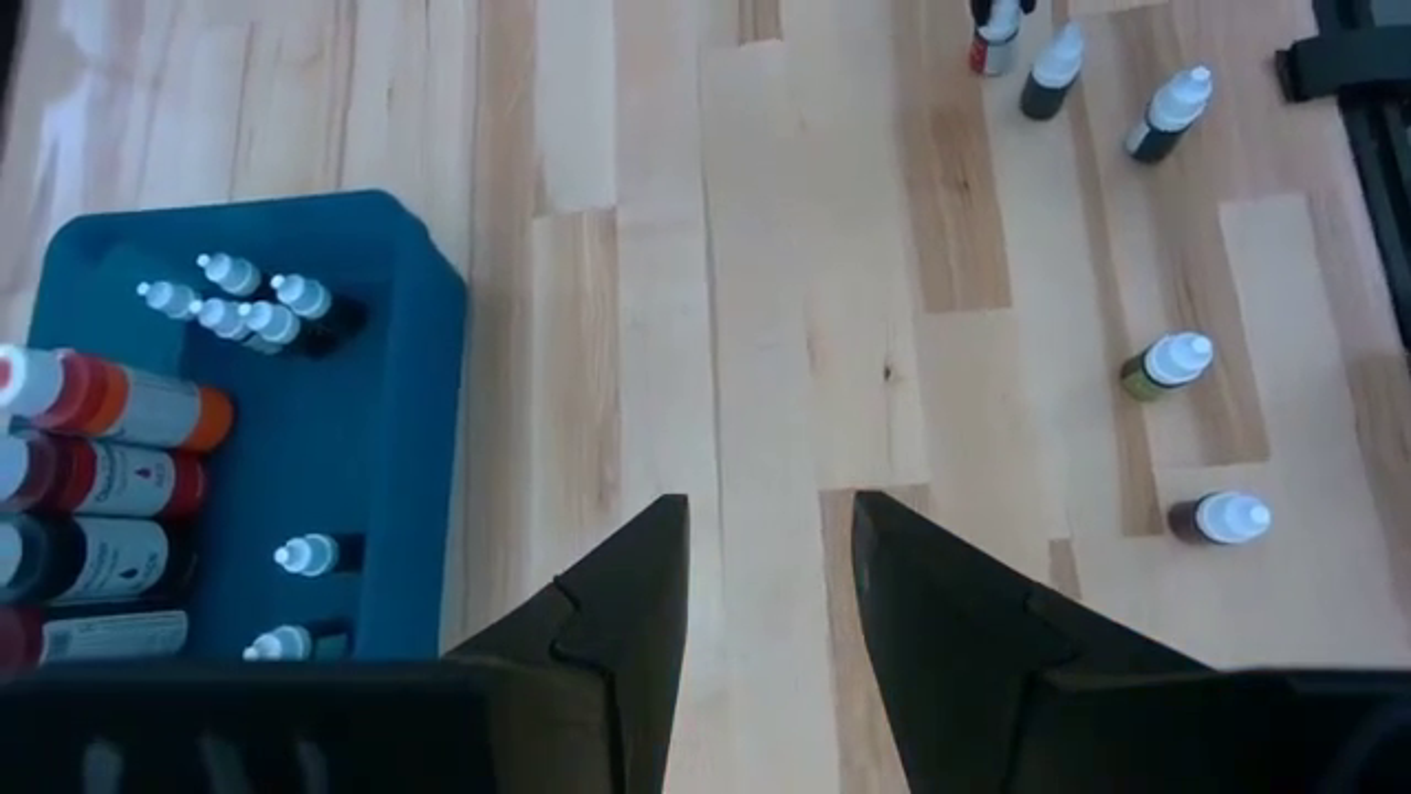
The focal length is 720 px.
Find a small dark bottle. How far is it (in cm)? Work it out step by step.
Position in the image: (76, 561)
Opposite edges: (98, 519), (98, 601)
Span in the image = 601 - 519 = 82 px
Physical span ~ 3.5 cm
Distance from the camera = focal length * physical span / span in the image = 720 * 3.5 / 82 = 30.7 cm
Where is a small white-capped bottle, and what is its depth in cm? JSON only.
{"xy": [168, 296], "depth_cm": 34.0}
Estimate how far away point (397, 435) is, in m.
0.294
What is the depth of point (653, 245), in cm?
34.7
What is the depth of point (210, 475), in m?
0.365
